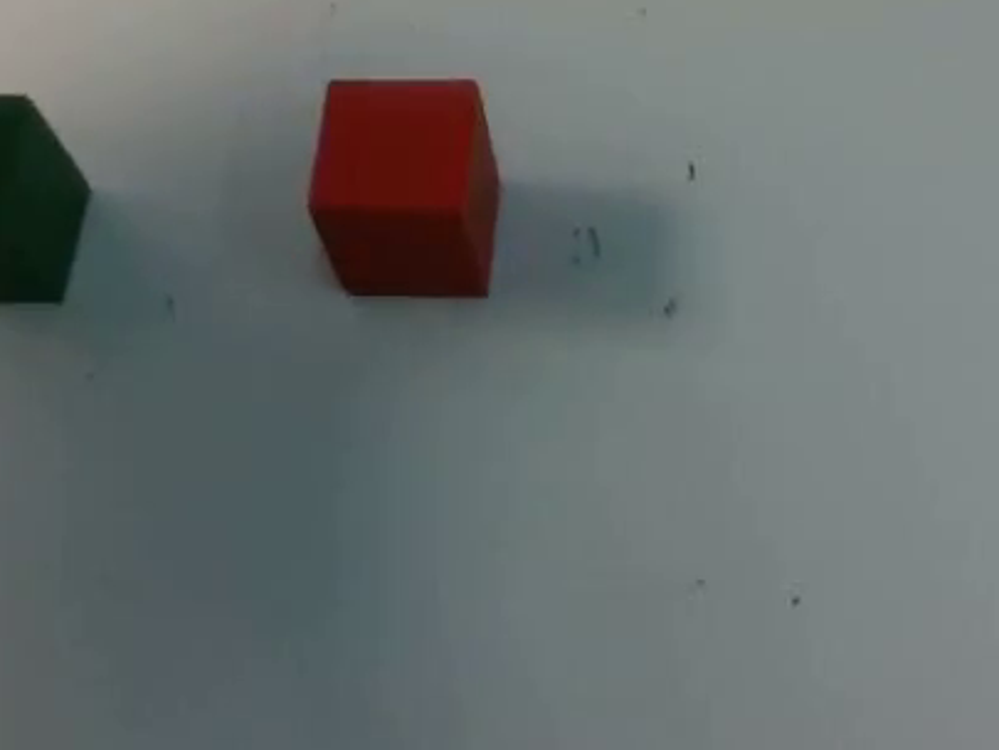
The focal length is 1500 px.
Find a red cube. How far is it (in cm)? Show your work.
Position in the image: (403, 201)
Edge pixels: (404, 82), (404, 294)
Size in pixels = 294 - 82 = 212 px
Real size ≈ 6.7 cm
Depth = focal length · real size / size in pixels = 1500 · 6.7 / 212 = 47.4 cm
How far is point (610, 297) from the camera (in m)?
0.491
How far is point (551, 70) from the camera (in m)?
0.535
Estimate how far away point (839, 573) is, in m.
0.438
